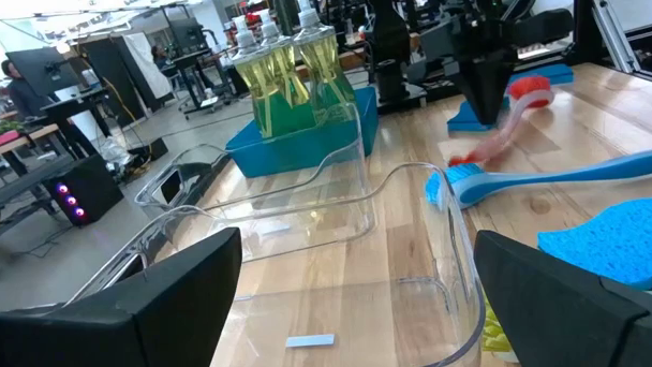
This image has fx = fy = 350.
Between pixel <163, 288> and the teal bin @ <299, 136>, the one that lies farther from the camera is the teal bin @ <299, 136>.
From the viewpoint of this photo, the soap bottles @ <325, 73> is 0.555 metres away.
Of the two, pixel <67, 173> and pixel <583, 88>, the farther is pixel <67, 173>.
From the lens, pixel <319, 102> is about 0.581 metres away.
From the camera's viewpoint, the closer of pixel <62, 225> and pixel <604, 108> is pixel <604, 108>.
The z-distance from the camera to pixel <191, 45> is 4.913 metres.
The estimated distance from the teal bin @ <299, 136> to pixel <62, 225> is 4.274 metres.
